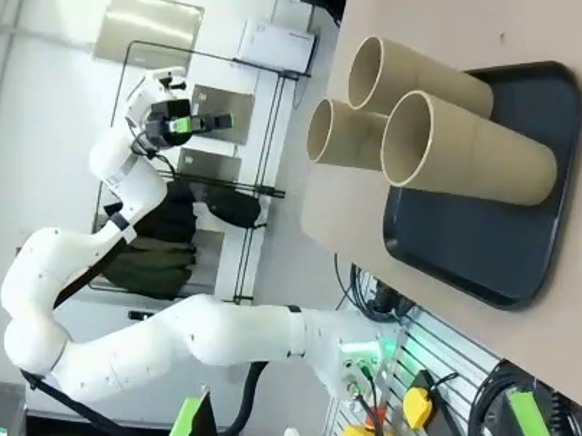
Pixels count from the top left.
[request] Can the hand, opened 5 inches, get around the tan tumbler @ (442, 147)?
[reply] yep
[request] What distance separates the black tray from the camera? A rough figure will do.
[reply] 23 inches
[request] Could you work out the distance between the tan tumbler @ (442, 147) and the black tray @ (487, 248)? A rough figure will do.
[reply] 8 inches
